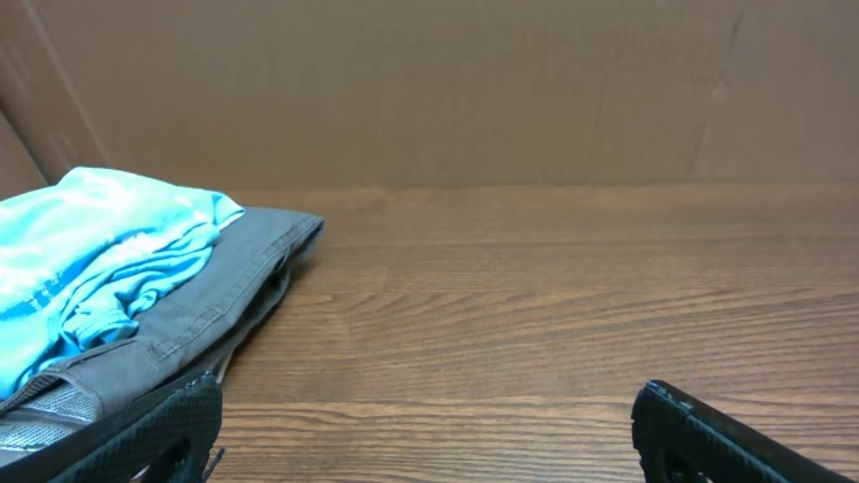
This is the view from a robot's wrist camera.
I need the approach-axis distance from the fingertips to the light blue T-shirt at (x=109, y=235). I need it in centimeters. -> around 21 cm
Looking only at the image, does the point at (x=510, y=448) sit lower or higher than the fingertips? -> lower
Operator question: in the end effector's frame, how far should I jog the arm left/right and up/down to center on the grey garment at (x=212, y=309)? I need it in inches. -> 6 in to the left, 4 in down
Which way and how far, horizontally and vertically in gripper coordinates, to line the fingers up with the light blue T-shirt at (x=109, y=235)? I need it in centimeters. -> 23 cm to the left, 6 cm down
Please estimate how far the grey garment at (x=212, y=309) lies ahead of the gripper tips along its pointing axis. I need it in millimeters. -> around 173 mm
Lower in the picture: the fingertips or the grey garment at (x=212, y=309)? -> the fingertips
